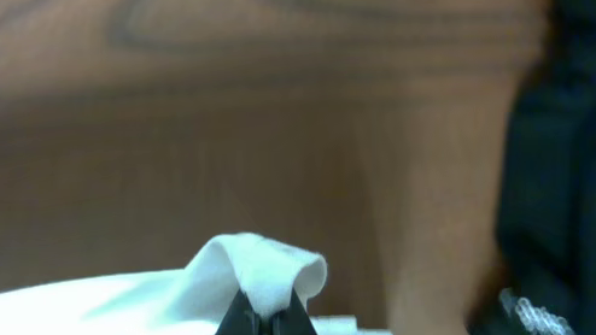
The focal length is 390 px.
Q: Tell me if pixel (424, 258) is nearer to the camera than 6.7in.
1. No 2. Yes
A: 1. No
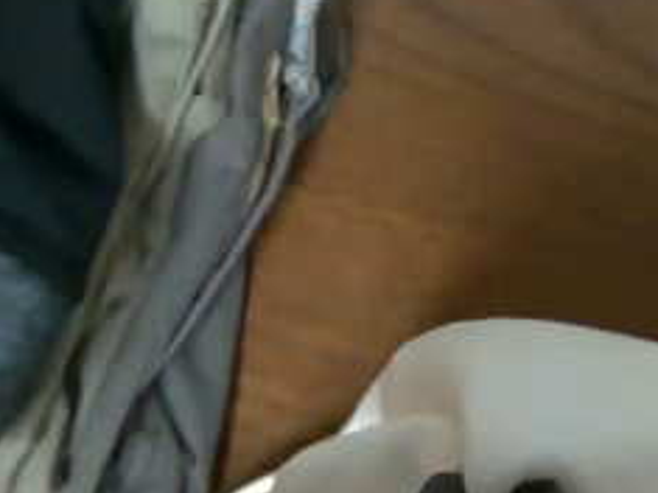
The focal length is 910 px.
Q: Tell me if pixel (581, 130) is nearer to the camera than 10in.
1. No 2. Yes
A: 1. No
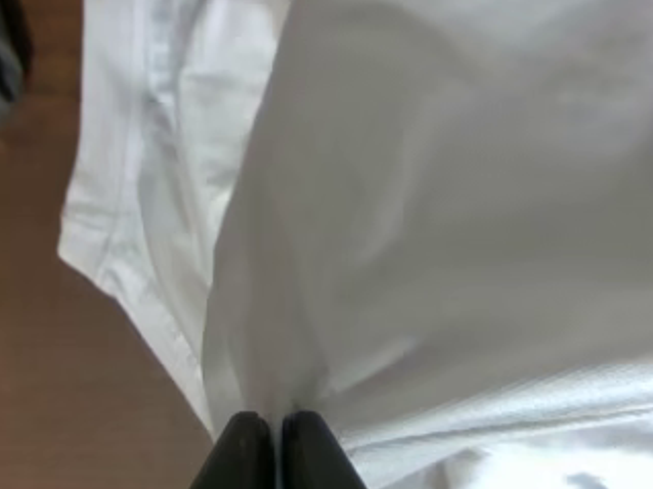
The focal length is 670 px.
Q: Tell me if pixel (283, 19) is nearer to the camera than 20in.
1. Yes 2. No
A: 1. Yes
